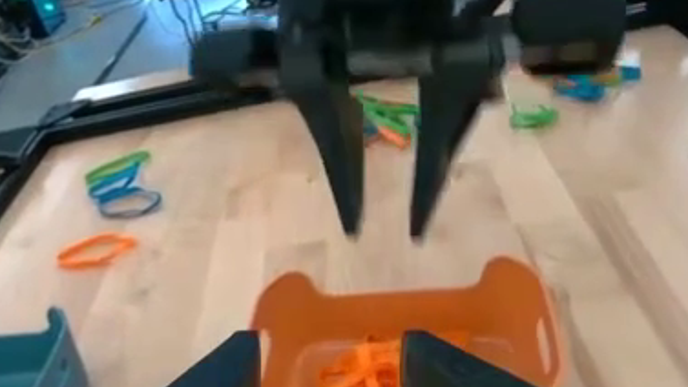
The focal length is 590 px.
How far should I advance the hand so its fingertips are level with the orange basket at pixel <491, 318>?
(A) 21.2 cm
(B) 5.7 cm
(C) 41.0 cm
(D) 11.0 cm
(A) 21.2 cm
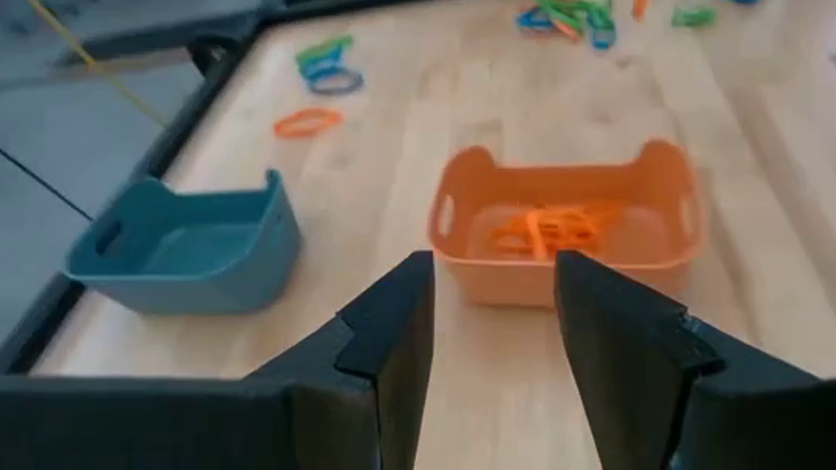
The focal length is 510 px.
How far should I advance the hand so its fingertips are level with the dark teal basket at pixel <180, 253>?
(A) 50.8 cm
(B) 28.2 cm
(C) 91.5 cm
(B) 28.2 cm
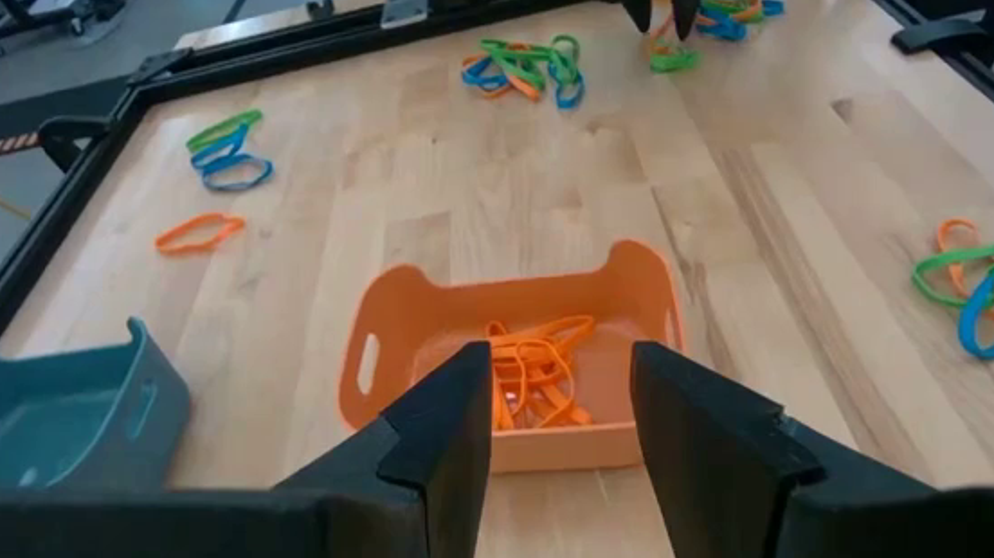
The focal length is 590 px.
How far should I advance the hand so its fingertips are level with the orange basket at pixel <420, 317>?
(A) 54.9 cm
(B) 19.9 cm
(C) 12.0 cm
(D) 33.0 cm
(B) 19.9 cm
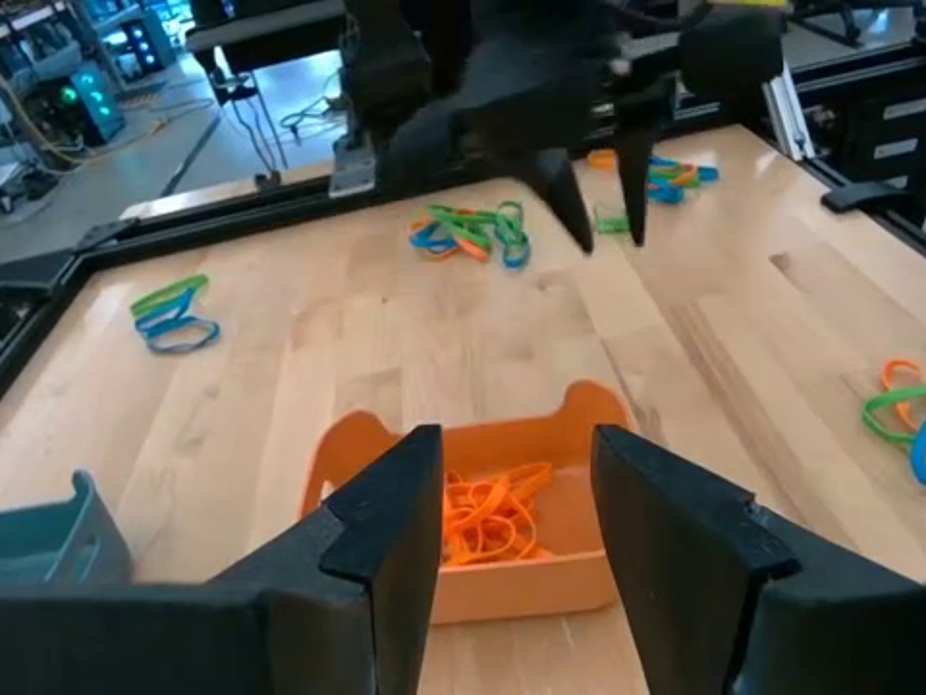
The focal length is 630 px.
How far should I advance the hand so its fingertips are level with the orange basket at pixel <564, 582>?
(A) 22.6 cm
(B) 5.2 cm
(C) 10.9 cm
(C) 10.9 cm
